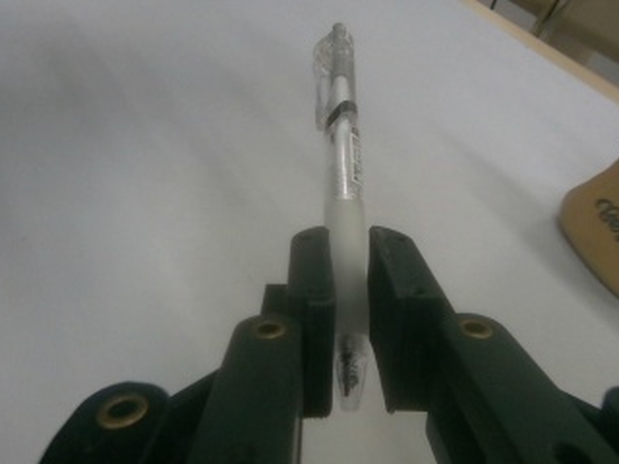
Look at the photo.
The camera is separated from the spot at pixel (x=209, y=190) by 21.6 cm.
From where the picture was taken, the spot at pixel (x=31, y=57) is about 26.0 cm away.
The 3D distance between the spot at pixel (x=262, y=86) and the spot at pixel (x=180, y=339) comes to 18.9 cm.
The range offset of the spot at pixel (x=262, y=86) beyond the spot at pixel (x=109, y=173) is 7.6 cm.
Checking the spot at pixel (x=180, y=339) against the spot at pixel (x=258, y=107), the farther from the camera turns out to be the spot at pixel (x=258, y=107).
